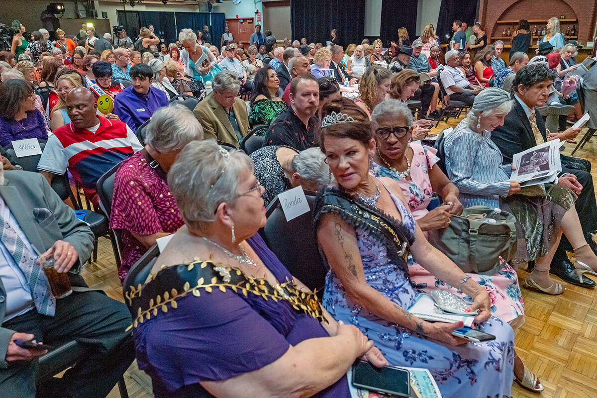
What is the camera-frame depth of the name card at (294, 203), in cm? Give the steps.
Opposite edges: (288, 189), (299, 216)
Real size parallel to the image plane: about 12.7 cm
Apparent size = sqrt((299 - 288)^2 + (216 - 189)^2) = 29 px
Focal length: about 410 px
Depth = focal length * real size / apparent size = 410 * 12.7 / 29 = 179.6 cm
